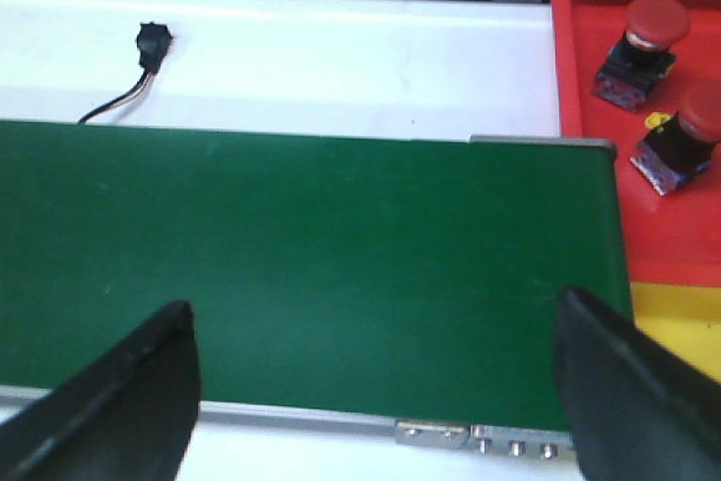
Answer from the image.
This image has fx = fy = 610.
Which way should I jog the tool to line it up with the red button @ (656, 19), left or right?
right
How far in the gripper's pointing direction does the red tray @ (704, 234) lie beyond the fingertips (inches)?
9.7 in
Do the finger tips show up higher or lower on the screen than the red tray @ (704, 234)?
lower
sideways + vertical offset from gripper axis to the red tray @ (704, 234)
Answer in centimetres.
20.0 cm right, then 9.7 cm down
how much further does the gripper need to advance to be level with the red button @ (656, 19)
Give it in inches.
11.0 in
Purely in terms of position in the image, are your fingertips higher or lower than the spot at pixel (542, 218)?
lower
